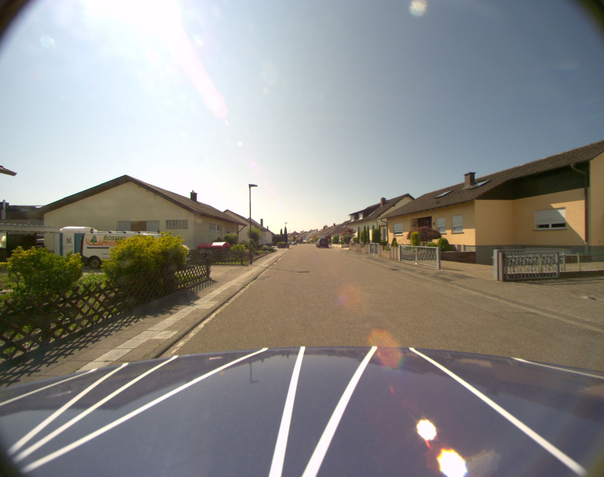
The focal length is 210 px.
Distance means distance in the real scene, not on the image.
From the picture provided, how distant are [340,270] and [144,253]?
8.28 meters

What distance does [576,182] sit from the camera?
12.0m

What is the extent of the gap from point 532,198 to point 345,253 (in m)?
14.7

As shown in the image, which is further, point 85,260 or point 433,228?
point 433,228

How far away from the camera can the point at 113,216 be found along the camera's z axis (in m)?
16.7

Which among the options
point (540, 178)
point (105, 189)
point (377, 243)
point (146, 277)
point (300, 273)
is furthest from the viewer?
point (377, 243)

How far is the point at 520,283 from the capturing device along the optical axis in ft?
22.8

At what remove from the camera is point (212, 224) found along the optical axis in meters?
20.4

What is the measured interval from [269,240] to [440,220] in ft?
159

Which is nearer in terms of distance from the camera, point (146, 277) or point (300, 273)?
point (146, 277)

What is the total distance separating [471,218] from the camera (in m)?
15.1

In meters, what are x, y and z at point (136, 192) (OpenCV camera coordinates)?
(-13.05, -3.78, 16.63)

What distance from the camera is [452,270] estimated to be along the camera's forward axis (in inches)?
410

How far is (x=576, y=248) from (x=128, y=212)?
29.8 m

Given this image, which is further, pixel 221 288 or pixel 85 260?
pixel 85 260

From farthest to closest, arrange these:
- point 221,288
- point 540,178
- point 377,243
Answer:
point 377,243 → point 540,178 → point 221,288

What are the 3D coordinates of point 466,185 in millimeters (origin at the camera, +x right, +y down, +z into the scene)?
(14557, -4877, 18871)

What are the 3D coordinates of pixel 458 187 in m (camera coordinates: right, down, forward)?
(15.06, -5.14, 20.60)

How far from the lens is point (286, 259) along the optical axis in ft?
60.6

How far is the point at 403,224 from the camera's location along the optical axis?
74.9ft

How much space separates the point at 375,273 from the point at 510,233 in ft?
42.0

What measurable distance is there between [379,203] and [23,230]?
46067mm

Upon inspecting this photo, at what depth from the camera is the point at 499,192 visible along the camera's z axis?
15265mm
